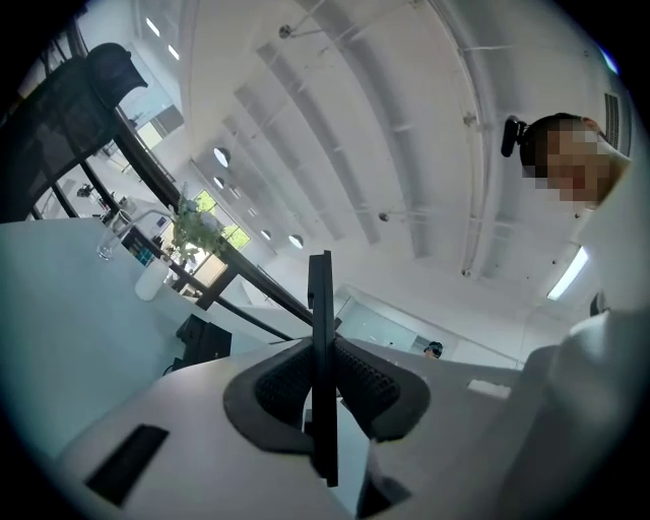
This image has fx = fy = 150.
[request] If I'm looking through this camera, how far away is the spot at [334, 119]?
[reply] Maybe 2.2 metres.
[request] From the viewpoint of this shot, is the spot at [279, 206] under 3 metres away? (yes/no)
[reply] No.
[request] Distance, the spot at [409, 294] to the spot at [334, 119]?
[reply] Around 3.8 metres, point to point.
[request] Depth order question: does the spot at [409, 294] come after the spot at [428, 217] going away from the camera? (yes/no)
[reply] Yes.
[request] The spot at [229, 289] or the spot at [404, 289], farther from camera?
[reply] I'd go with the spot at [229, 289].
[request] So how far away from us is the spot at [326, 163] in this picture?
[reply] I'd estimate 3.1 metres.
